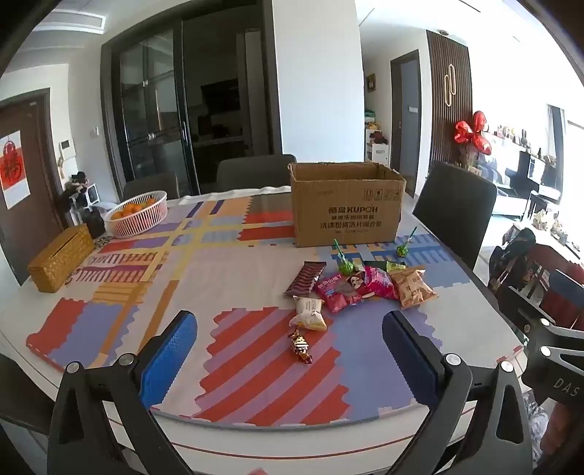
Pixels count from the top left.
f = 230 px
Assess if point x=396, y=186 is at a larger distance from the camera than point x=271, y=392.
Yes.
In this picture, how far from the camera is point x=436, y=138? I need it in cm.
199.7 cm.
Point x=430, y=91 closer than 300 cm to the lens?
Yes.
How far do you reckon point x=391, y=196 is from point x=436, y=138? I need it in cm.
251.1 cm.
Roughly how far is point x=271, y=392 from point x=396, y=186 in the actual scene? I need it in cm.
41.5 cm.
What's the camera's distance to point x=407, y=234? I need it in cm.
51.0 cm.
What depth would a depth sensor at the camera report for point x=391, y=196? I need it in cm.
41.3 cm.
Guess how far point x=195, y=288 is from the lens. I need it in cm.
39.3 cm.
